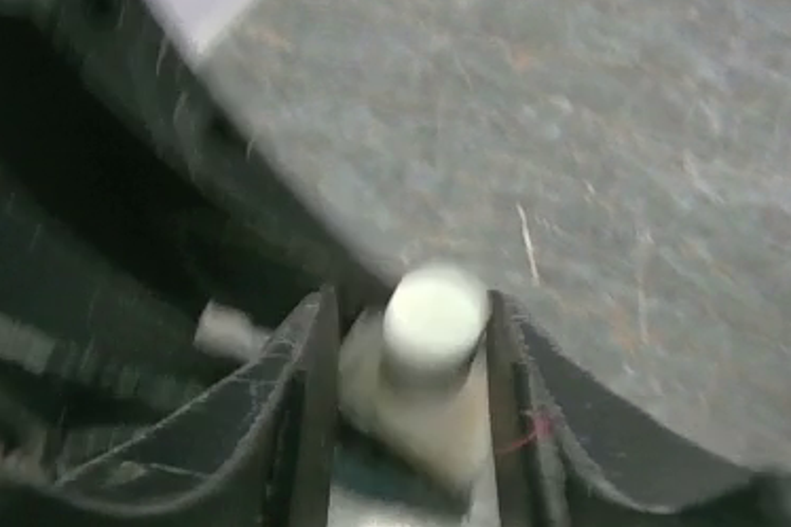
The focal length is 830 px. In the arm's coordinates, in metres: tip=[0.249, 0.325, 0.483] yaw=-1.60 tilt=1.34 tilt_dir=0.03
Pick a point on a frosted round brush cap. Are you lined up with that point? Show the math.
Frosted round brush cap: at (438, 303)
Spot straight below the gripper: (412, 309)
Error right in the image: about 0.008 m
Error up in the image: about -0.004 m
Image right, in the arm's axes = (cos(yaw), sin(yaw)) = (cos(-1.60), sin(-1.60)) = (-0.029, -1.000)
Image up, in the arm's axes = (-sin(yaw), cos(yaw)) = (1.000, -0.029)
Move = error right * image right + error up * image up = 0.008 * (-0.029, -1.000) + (-0.004) * (1.000, -0.029) = (-0.004, -0.008) m
Goal = tip + move = (0.249, 0.325) + (-0.004, -0.008) = (0.245, 0.317) m
Distance to move = sqrt((-0.004)^2 + (-0.008)^2) = 0.009 m
Lined up (within 0.02 m)? 0.009 < 0.02, so yes
